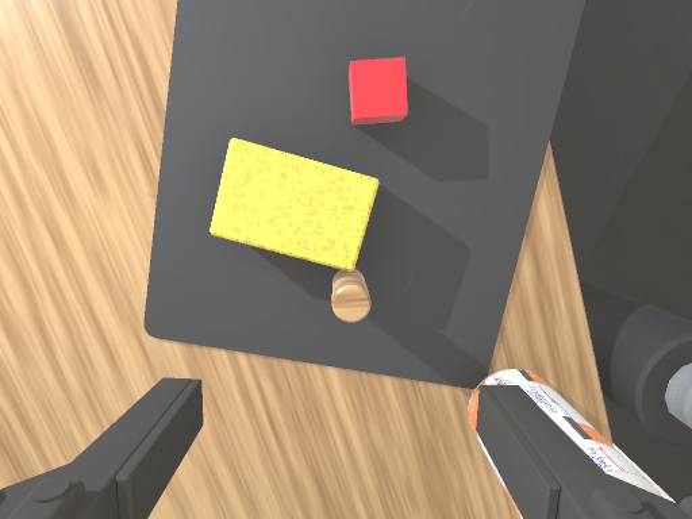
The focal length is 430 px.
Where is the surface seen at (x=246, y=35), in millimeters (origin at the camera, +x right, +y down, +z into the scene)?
(-64, -144, 275)

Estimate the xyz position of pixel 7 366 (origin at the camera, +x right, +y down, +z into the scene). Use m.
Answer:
(-0.248, 0.079, 0.314)

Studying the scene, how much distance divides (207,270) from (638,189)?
730 millimetres

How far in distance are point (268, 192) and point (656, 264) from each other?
74.6 centimetres

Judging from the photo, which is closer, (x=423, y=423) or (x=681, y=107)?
(x=423, y=423)

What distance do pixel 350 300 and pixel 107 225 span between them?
0.592ft

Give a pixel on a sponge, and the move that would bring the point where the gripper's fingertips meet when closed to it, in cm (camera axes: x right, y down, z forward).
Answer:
(292, 204), offset (-3.1, -6.9, 15.1)

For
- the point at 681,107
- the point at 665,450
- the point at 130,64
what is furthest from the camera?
the point at 665,450

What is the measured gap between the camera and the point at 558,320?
31.9 cm

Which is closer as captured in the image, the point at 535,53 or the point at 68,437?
the point at 535,53

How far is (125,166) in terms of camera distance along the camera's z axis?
0.290 meters

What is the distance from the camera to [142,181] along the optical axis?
0.293 m

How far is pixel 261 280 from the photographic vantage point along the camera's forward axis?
30.5cm

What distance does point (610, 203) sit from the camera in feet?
2.637

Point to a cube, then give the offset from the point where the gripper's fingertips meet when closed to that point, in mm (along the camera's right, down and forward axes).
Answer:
[377, 91], offset (20, -136, 145)

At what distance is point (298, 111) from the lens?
0.285 m

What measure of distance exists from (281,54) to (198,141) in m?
0.079

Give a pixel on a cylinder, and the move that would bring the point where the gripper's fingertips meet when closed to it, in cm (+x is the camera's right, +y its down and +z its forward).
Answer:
[350,296], offset (0.4, -1.4, 14.6)

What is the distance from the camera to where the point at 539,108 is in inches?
11.36

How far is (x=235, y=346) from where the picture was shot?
31.4 centimetres
